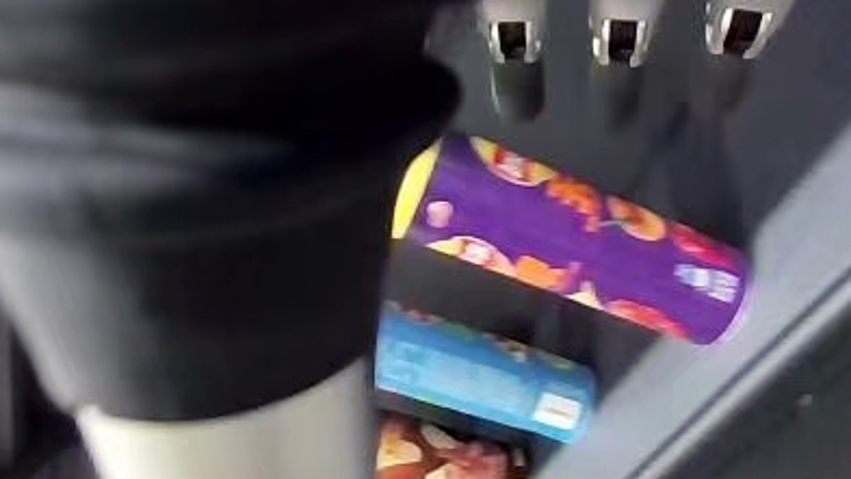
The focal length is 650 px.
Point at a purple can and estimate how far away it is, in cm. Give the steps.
Location: (581, 239)
Opposite edges: (563, 298), (601, 192)
Size in the image = sqrt((601 - 563)**2 + (298 - 192)**2) = 113 px
Physical size ~ 6.0 cm
Depth = focal length * physical size / size in the image = 650 * 6.0 / 113 = 34.5 cm
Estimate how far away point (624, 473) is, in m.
0.441
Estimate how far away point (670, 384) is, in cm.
41.8
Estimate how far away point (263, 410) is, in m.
0.069
